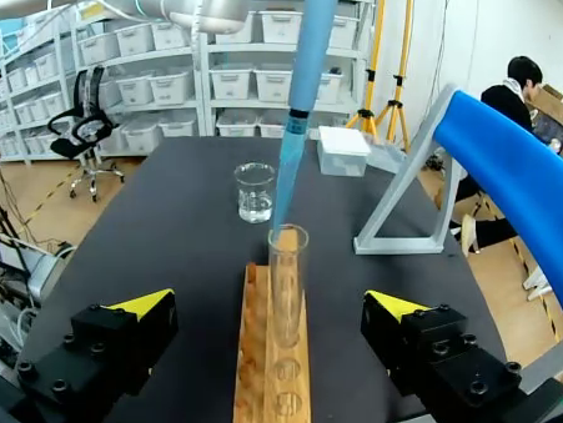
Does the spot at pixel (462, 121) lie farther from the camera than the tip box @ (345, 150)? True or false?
false
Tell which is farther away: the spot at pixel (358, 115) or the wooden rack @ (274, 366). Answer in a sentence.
Out of the spot at pixel (358, 115) and the wooden rack @ (274, 366), the one further from the camera is the spot at pixel (358, 115).
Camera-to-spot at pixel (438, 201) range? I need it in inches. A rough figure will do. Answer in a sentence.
The estimated depth of the spot at pixel (438, 201) from the camera is 70 inches.
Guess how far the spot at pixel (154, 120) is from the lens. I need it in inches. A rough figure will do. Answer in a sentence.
In camera coordinates, the spot at pixel (154, 120) has a depth of 77 inches.
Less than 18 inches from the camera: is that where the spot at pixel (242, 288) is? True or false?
true
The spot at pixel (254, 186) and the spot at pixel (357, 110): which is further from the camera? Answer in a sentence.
Of the spot at pixel (254, 186) and the spot at pixel (357, 110), the camera is farther from the spot at pixel (357, 110).
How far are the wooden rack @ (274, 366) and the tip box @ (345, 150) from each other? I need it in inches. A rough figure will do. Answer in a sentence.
A string stretched from the wooden rack @ (274, 366) to the tip box @ (345, 150) would measure 18 inches.
